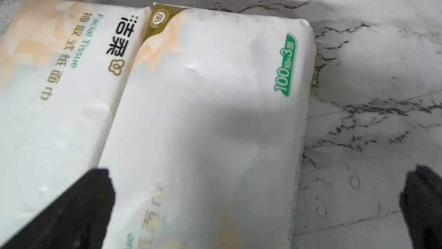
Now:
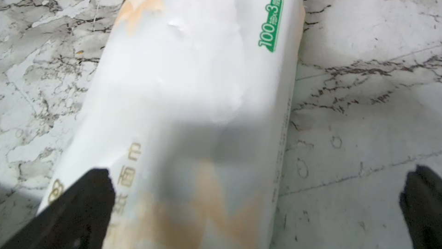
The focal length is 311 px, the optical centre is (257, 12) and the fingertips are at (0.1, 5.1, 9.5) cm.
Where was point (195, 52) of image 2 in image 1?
[214, 97]
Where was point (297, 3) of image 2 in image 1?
[311, 45]
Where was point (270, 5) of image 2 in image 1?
[285, 49]
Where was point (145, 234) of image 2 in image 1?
out of view
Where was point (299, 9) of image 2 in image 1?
[312, 52]
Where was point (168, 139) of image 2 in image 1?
[190, 184]
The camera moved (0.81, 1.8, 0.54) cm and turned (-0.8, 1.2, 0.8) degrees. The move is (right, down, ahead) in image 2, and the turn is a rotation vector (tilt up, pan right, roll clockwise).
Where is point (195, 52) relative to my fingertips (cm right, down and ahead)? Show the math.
Match in image 1: (214, 97)
Lens distortion: small, but non-square pixels can throw off triangulation
Estimated depth ≈ 13.5 cm
Right of the camera = (x - centre x) * depth / focal length = (195 - 257) * 13.5 / 311 = -2.7 cm
Down from the camera = (y - centre y) * depth / focal length = (52 - 12) * 13.5 / 311 = 1.7 cm
From the fingertips = (right, down, depth) - fingertips = (-2.7, 1.7, 13.5) - (0.1, 5.1, 9.5) = (-2.8, -3.4, 4.0) cm
Between the fingers? no
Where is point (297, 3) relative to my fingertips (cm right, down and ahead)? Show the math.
Match in image 1: (311, 45)
Lens distortion: small
Without the rotation = (311, 45) rotated by (0.8, -1.2, -0.8) degrees = (305, 40)
Disparity in y = 40 - 3 = 37 px
Pixels from centre = 40 - 12 = 28 px
Depth = (focal length * move down - pixels from centre * move ahead) / disparity = (311 * 1.8 - 28 * 0.54) / 37 = (559.8 - 15.12) / 37 = 544.68 / 37 = 14.7 cm
Right of the camera = (x - centre x) * depth / focal length = (297 - 257) * 14.7 / 311 = 1.9 cm
Down from the camera = (y - centre y) * depth / focal length = (3 - 12) * 14.7 / 311 = -0.4 cm
From the fingertips = (right, down, depth) - fingertips = (1.9, -0.4, 14.7) - (0.1, 5.1, 9.5) = (1.8, -5.5, 5.2) cm
Between the fingers? no
